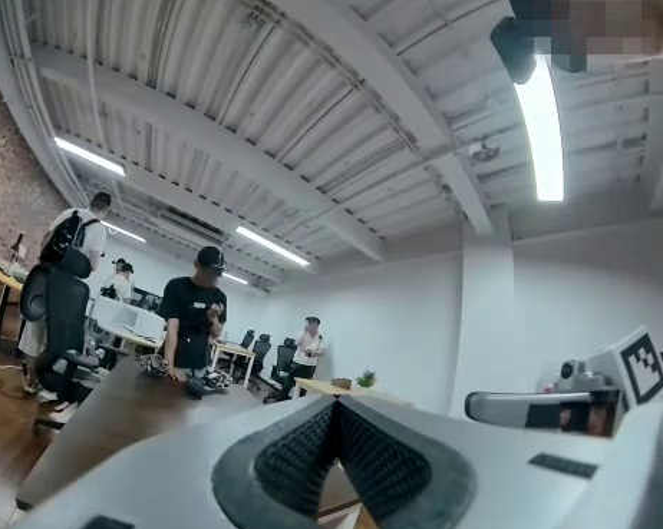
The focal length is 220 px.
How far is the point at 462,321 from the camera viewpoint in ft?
6.351

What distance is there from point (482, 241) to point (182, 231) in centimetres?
484.5

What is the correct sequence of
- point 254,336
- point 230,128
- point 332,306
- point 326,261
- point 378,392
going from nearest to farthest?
point 230,128 → point 378,392 → point 332,306 → point 326,261 → point 254,336

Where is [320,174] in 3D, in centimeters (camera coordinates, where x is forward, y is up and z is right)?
(243.8, 104.6, -12.3)

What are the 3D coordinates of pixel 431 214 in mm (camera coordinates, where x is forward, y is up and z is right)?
(2610, 655, 1258)

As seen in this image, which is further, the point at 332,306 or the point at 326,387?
the point at 332,306

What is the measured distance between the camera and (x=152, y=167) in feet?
8.793

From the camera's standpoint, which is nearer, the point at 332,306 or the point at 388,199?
the point at 388,199

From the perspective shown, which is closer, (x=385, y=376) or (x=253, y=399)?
(x=253, y=399)

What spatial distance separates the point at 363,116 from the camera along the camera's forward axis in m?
1.716

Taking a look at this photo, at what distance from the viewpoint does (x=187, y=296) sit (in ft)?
3.912

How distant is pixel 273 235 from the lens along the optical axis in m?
3.942

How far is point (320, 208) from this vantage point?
263.6 cm

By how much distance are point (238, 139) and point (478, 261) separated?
9.312 ft

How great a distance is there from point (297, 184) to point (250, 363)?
10.510 ft

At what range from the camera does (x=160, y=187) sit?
9.368 ft

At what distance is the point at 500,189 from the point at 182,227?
4.904 meters

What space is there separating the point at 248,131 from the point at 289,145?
452mm

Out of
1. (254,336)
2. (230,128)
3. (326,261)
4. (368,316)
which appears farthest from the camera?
(254,336)

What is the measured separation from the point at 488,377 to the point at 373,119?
250.9 centimetres

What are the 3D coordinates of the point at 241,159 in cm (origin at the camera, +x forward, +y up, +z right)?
(208.6, 110.4, -92.3)

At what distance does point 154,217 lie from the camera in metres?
3.482

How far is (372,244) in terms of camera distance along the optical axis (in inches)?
124.97
